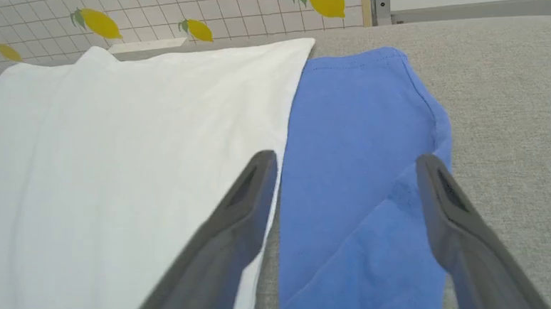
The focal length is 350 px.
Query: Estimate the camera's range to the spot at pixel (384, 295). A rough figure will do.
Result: Around 15cm.
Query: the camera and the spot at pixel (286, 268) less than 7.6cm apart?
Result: No.
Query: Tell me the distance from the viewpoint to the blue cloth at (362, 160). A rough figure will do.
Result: Around 21cm.
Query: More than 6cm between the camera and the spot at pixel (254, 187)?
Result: Yes.
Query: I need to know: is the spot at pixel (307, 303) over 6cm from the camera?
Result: Yes.
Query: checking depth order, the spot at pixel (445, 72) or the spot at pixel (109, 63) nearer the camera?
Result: The spot at pixel (445, 72).
